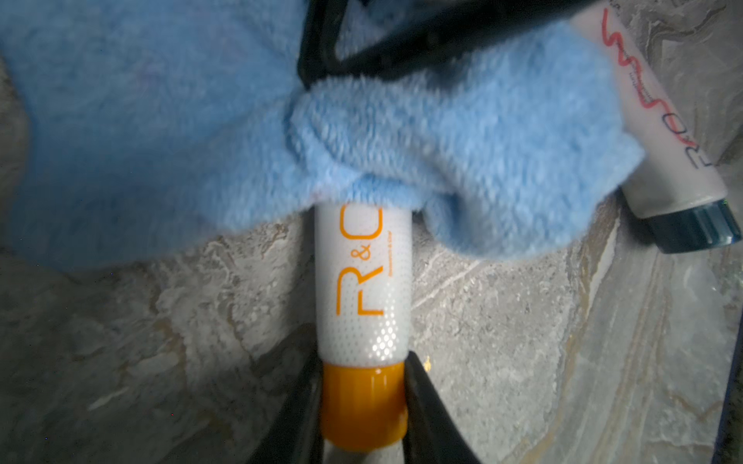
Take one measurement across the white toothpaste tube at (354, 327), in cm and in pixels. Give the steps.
Physical size ≈ 3.0 cm
Opposite edges: (317, 327), (410, 327)
Apparent size = 410 − 317 = 93 px
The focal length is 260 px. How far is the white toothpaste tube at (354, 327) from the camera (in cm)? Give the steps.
Distance = focal length × physical size / apparent size = 260 × 3.0 / 93 = 8.4 cm
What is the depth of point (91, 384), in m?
0.08
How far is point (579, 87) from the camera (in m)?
0.06
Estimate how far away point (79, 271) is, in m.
0.09
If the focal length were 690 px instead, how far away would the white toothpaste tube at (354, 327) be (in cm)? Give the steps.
Distance = focal length × physical size / apparent size = 690 × 3.0 / 93 = 22.3 cm
